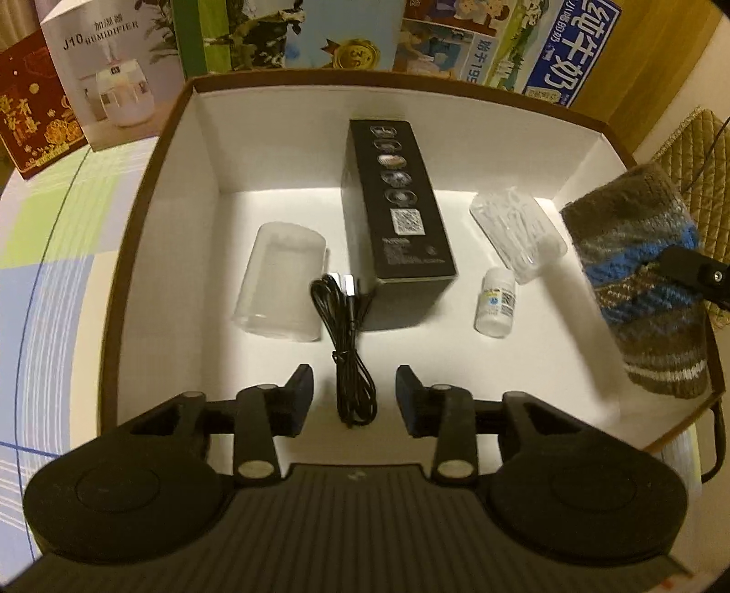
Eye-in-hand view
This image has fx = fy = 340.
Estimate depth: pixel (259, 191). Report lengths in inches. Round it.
11

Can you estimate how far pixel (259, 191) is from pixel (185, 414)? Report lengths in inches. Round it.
9

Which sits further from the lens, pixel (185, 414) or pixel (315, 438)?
pixel (315, 438)

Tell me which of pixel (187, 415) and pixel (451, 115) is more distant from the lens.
pixel (451, 115)

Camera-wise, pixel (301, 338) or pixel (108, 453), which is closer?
pixel (108, 453)

